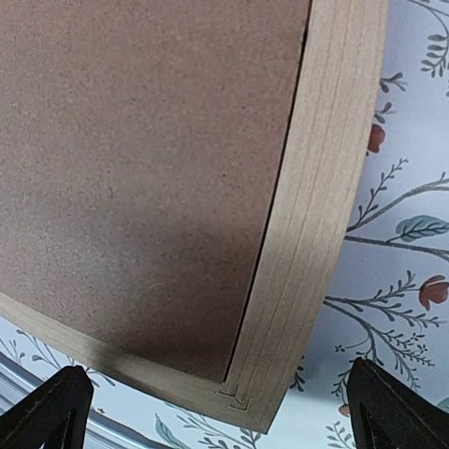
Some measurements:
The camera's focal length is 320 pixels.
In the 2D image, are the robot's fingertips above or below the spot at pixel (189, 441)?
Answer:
The robot's fingertips appear above the spot at pixel (189, 441) in the 2D image.
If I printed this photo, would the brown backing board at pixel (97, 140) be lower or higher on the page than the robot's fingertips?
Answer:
In the photo, the brown backing board at pixel (97, 140) appears higher than the robot's fingertips.
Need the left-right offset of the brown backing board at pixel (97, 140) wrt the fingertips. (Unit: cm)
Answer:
Roughly 3.3 centimetres left.
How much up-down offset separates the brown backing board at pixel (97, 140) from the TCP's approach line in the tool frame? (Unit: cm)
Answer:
Roughly 7.3 centimetres up.
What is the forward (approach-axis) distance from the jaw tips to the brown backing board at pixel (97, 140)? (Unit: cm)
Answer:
Close to 2.0 centimetres.
